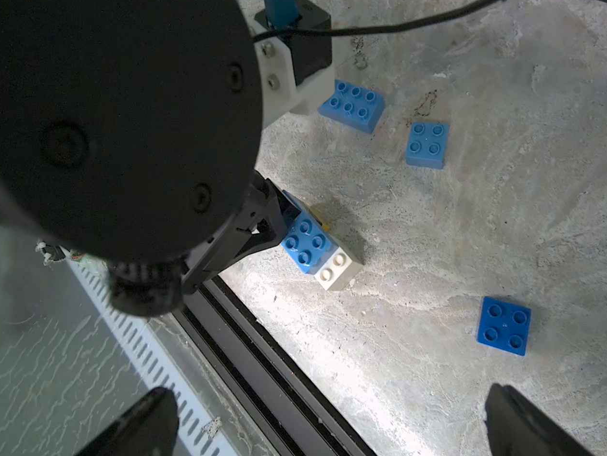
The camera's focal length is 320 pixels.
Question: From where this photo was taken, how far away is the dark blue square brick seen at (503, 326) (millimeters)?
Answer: About 228 mm.

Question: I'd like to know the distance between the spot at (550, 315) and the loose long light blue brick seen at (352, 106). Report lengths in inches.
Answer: About 8.9 in.

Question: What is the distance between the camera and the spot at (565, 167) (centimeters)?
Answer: About 24.0 cm.

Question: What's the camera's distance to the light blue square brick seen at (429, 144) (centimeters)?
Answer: About 26.5 cm.

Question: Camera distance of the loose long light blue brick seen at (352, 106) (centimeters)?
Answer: About 29.7 cm.

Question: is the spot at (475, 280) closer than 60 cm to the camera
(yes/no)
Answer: Yes.

